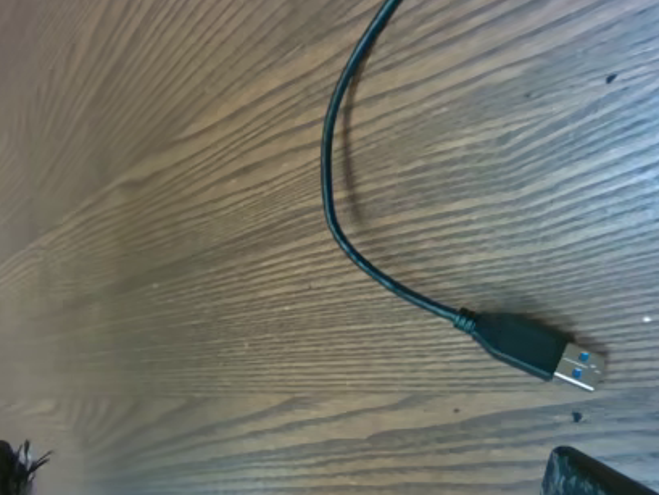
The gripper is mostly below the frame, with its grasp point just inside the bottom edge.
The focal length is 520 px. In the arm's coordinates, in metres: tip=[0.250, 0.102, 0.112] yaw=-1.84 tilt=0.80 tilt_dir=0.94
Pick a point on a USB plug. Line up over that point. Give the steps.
USB plug: at (529, 345)
Spot straight below the gripper: (522, 344)
Offset right in the picture ≈ 0.001 m
Offset up in the picture ≈ -0.001 m
Picture right, in the arm's axes = (cos(yaw), sin(yaw)) = (cos(-1.84), sin(-1.84)) = (-0.266, -0.964)
Picture up, in the arm's axes = (-sin(yaw), cos(yaw)) = (0.964, -0.266)
Move = offset right × picture right + offset up × picture up = 0.001 × (-0.266, -0.964) + (-0.001) × (0.964, -0.266) = (-0.001, -0.001) m
Goal = tip + move = (0.250, 0.102) + (-0.001, -0.001) = (0.249, 0.101) m
Distance to move = √((-0.001)² + (-0.001)²) = 0.001 m
Lined up to begin with (within 0.02 m)? 0.001 < 0.02, so yes
